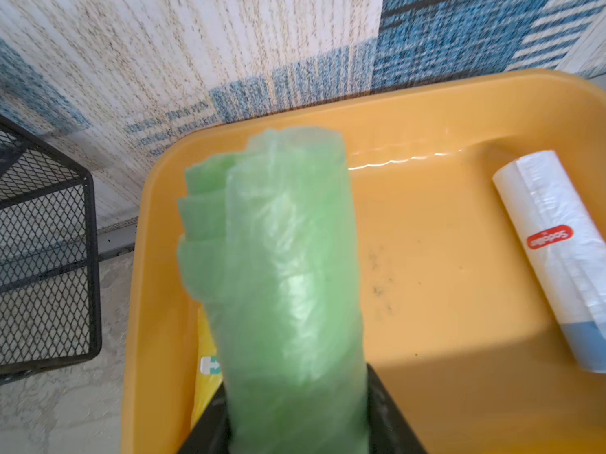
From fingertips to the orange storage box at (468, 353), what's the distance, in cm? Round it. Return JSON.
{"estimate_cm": 17}

